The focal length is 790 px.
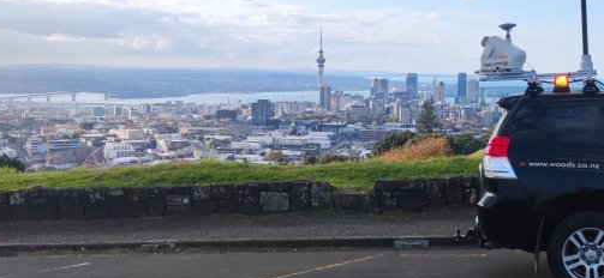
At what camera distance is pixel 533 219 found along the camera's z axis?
647cm

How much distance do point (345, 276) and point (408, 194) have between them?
10.0 feet

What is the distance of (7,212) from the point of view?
11499 millimetres

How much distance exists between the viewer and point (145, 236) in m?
10.1

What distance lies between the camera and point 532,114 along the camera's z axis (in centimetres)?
665

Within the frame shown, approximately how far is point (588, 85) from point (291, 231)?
4384 mm

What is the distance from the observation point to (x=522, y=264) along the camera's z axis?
7.81 m

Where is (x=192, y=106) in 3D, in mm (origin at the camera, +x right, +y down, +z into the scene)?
(-3993, -1259, 30378)

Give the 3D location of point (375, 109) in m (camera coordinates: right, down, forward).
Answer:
(2.41, -0.95, 25.53)

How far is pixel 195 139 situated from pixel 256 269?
1229cm

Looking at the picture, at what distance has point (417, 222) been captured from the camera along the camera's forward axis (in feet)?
32.6

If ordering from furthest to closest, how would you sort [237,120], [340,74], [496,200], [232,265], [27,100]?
1. [340,74]
2. [27,100]
3. [237,120]
4. [232,265]
5. [496,200]

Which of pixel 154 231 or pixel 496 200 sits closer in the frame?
pixel 496 200

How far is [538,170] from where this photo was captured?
6464 millimetres

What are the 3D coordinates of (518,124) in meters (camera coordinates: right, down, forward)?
(1.88, -0.13, 6.66)

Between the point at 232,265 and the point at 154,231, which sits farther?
the point at 154,231

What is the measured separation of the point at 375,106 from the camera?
25.9 m

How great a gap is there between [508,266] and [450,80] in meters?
15.8

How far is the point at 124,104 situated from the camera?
31187mm

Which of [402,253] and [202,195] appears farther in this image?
[202,195]

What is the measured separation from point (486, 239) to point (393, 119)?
55.7 ft

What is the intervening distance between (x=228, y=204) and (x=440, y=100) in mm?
11630

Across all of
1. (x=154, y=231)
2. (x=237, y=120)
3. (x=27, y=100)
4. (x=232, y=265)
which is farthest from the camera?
(x=27, y=100)
